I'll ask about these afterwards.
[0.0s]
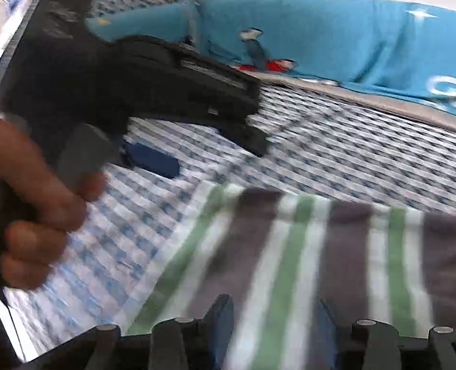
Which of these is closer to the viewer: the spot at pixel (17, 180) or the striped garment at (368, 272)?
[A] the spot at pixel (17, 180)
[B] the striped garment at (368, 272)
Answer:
A
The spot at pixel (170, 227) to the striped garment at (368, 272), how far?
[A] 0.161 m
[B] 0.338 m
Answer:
A
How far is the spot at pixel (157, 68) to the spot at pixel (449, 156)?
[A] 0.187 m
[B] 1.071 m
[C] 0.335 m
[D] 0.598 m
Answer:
C
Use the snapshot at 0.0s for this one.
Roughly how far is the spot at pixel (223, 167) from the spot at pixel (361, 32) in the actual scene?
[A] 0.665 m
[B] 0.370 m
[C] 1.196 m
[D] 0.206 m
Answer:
B
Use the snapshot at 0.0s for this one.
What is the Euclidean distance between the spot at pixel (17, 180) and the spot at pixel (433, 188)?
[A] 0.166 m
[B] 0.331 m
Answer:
B
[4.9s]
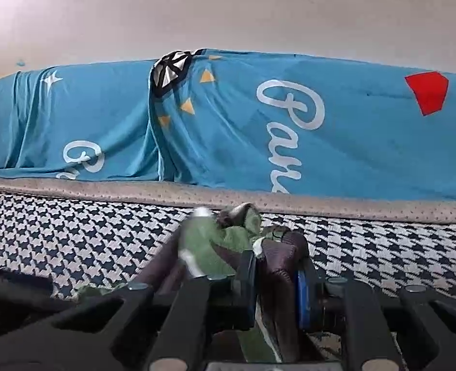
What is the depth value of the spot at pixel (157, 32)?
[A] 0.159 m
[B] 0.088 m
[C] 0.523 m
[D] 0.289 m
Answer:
C
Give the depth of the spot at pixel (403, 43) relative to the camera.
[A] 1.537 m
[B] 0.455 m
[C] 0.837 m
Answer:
B
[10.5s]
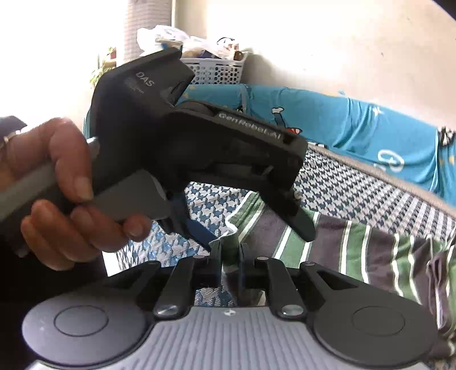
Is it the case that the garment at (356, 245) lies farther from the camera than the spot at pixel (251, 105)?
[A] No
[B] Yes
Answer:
A
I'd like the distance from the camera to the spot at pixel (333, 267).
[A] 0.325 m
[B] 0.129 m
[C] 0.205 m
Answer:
C
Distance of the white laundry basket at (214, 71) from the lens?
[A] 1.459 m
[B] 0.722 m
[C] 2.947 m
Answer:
B
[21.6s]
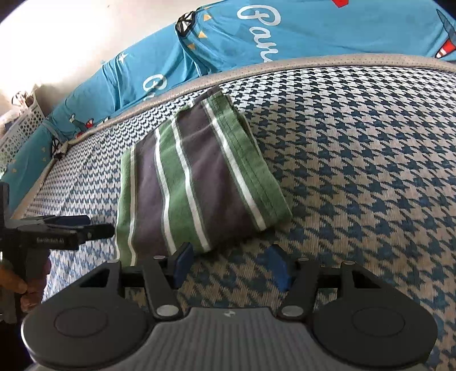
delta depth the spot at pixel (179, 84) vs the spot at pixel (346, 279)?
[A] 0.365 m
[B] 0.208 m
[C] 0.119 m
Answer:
A
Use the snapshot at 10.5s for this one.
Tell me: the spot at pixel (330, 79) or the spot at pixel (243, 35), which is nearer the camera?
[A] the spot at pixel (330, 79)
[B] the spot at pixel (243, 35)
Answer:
A
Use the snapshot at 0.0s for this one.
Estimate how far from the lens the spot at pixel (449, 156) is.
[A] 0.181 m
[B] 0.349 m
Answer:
B
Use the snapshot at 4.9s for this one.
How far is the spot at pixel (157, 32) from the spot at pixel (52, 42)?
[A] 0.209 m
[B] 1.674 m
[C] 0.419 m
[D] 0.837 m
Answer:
A
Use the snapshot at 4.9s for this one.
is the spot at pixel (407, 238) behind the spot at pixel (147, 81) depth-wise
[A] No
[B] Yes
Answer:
A
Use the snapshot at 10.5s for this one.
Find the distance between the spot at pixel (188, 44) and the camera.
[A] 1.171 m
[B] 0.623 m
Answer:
B
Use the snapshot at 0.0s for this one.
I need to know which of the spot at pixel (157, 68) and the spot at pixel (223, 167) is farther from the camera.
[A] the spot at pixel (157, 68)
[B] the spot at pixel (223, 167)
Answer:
B
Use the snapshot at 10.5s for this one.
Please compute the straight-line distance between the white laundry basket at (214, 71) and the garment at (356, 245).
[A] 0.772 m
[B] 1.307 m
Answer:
A
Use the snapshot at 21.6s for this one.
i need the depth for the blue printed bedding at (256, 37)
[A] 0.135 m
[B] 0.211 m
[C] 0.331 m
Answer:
C
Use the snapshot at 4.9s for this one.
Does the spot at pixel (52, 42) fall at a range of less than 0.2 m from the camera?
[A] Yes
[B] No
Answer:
B
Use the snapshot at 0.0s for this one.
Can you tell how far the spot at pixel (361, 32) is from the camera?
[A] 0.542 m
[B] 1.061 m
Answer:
A
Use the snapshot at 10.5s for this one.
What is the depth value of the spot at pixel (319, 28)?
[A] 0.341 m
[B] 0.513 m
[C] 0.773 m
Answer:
B
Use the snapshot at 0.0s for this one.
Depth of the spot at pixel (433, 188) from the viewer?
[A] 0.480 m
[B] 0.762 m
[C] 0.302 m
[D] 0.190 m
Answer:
C
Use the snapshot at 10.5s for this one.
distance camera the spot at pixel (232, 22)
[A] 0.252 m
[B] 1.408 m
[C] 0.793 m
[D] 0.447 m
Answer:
C
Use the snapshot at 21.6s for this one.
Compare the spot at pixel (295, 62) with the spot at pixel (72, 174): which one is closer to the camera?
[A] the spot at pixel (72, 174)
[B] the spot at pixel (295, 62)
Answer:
B
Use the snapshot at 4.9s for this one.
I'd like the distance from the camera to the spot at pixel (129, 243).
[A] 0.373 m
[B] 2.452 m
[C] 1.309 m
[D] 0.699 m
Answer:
A
